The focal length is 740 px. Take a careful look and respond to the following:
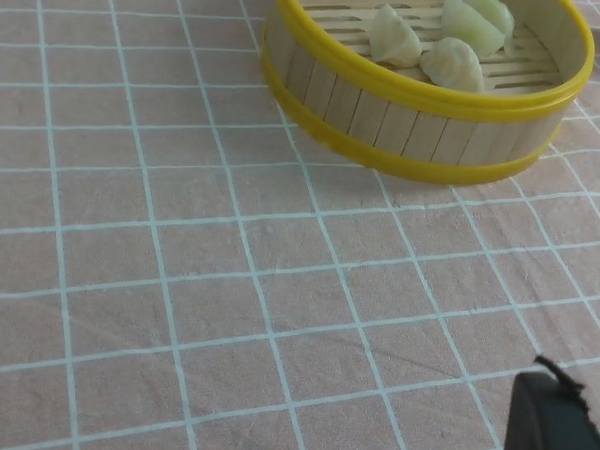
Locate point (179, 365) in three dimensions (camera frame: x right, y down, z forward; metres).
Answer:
(-0.058, 0.067, 0.353)

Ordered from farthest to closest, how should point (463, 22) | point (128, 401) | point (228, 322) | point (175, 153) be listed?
point (463, 22) → point (175, 153) → point (228, 322) → point (128, 401)

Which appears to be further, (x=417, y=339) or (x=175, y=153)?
(x=175, y=153)

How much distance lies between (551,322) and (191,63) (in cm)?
29.1

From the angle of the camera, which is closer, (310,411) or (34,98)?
(310,411)

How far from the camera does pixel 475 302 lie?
16.74 inches

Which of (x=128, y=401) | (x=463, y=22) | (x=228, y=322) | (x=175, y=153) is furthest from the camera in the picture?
(x=463, y=22)

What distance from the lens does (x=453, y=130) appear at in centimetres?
44.6

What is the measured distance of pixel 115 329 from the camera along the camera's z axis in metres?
0.36

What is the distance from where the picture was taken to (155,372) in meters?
0.35

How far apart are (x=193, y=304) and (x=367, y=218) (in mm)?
129

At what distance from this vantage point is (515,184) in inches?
20.05

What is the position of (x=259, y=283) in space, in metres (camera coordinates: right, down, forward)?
(-0.022, 0.032, 0.397)

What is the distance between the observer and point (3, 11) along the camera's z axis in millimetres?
506

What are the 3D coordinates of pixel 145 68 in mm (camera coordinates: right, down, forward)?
(-103, -105, 500)

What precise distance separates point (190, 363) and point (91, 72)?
226 millimetres

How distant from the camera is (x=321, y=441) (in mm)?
342

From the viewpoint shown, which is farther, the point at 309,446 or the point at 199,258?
the point at 199,258

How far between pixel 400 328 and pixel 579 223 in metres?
0.18

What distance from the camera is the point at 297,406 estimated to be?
0.35m

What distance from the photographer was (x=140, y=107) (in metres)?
0.47

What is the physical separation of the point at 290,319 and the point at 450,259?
11.4 centimetres

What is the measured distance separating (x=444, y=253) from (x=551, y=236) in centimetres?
8.5
